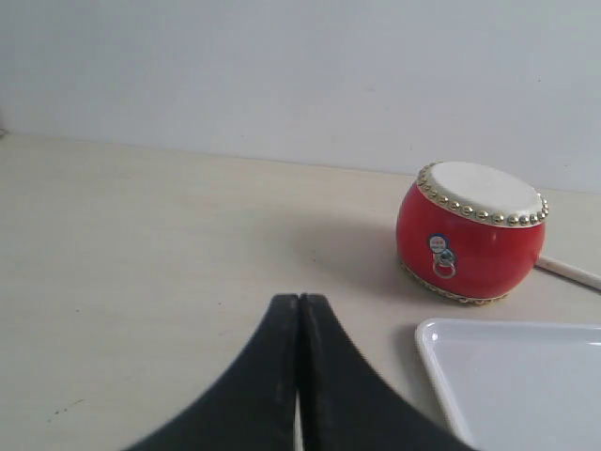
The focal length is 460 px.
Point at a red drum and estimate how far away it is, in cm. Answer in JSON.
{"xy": [470, 225], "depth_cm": 44.2}
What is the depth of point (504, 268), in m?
0.453
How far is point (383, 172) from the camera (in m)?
0.750
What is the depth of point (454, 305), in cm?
48.0
